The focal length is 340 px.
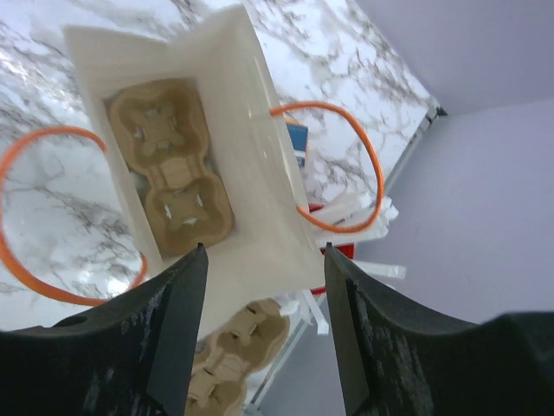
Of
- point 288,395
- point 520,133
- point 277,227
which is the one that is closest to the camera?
point 277,227

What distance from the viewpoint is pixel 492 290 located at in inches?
16.51

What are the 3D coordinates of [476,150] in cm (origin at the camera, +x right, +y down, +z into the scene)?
(33.3, -10.0, 56.9)

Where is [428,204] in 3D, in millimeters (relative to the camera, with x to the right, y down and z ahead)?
(256, -8, 584)

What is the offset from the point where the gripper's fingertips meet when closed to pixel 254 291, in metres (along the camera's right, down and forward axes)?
(-0.013, 0.043, 0.113)

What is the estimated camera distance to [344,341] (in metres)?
0.106

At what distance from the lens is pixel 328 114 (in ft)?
1.842

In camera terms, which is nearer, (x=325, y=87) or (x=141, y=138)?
(x=141, y=138)

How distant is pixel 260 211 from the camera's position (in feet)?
1.213

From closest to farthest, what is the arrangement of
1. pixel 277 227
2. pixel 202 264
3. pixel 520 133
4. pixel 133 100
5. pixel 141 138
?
pixel 202 264 → pixel 277 227 → pixel 133 100 → pixel 141 138 → pixel 520 133

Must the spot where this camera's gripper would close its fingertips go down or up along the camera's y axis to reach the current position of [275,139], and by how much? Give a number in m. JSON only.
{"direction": "up", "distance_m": 0.073}

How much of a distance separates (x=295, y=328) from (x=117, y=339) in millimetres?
579

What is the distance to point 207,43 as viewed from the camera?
26.2 centimetres

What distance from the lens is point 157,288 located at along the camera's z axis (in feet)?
0.317

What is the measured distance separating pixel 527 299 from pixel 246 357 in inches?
14.46

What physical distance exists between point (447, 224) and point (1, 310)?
24.49 inches

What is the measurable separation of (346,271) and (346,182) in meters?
0.495

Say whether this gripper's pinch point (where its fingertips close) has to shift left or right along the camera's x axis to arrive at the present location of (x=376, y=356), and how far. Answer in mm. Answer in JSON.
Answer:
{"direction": "right", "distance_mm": 27}

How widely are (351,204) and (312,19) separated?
1.146 feet

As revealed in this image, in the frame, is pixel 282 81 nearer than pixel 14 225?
No

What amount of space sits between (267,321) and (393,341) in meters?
0.483

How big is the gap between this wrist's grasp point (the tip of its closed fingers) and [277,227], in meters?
0.184

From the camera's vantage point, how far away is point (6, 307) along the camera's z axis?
0.411 metres

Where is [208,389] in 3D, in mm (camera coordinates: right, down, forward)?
(-106, 268, 504)

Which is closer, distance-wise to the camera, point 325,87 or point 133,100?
point 133,100

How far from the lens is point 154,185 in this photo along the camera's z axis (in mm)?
415

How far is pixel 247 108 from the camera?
0.284m
